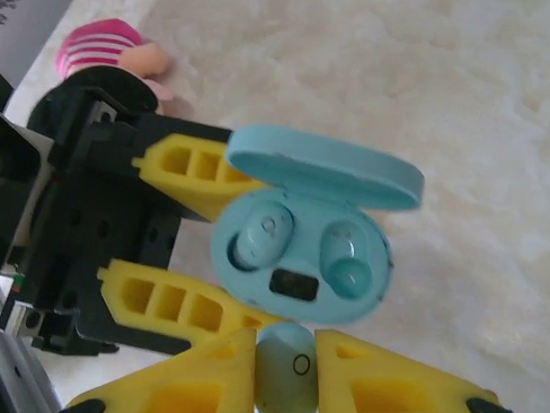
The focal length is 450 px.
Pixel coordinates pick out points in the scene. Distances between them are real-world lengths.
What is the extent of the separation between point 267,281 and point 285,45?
27.1 centimetres

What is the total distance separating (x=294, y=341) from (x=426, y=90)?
0.788ft

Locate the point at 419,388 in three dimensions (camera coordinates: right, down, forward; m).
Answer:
(0.023, 0.028, 0.070)

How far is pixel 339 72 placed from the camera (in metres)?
0.33

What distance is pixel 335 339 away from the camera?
0.279 ft

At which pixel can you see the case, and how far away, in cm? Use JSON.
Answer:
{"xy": [299, 260], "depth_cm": 14.1}

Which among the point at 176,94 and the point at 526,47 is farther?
the point at 176,94

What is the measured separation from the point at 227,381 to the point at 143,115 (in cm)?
11.8

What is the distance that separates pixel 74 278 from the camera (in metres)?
0.15

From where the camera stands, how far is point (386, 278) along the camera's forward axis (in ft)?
0.46

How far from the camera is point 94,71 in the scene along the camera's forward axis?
36.0 centimetres

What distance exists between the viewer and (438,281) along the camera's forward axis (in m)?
0.25

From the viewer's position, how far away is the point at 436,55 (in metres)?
0.29

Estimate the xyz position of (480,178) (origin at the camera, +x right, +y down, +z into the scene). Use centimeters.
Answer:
(12.0, -1.6, 25.6)

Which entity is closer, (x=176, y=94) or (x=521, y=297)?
(x=521, y=297)

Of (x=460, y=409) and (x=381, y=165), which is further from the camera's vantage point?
(x=381, y=165)

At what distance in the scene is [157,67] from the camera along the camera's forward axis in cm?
41.2

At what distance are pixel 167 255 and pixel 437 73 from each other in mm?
207
